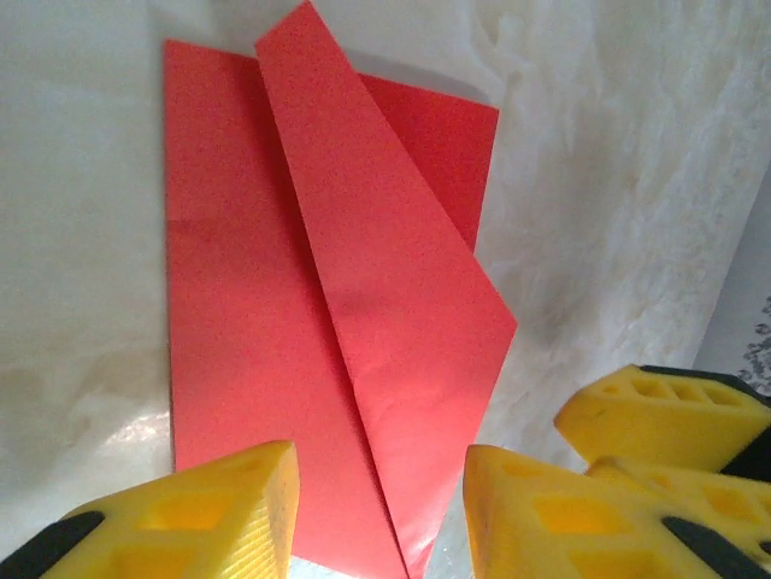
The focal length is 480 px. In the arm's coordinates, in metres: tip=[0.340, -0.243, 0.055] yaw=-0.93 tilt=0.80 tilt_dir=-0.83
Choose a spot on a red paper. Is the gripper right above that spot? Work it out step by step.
Red paper: pixel (258, 367)
Going straight down, the gripper lands at: (273, 391)
Offset right in the image: about -0.003 m
Offset up in the image: about 0.009 m
Image right, in the arm's axes = (cos(yaw), sin(yaw)) = (cos(-0.93), sin(-0.93)) = (0.598, -0.802)
Image up, in the arm's axes = (-sin(yaw), cos(yaw)) = (0.802, 0.598)
Move = offset right * image right + offset up * image up = -0.003 * (0.598, -0.802) + 0.009 * (0.802, 0.598) = (0.005, 0.008) m
Target = tip + move = (0.340, -0.243) + (0.005, 0.008) = (0.345, -0.235) m
Length of the move = sqrt(0.005^2 + 0.008^2) = 0.009 m
Lined up (within 0.02 m)? 0.009 < 0.02, so yes
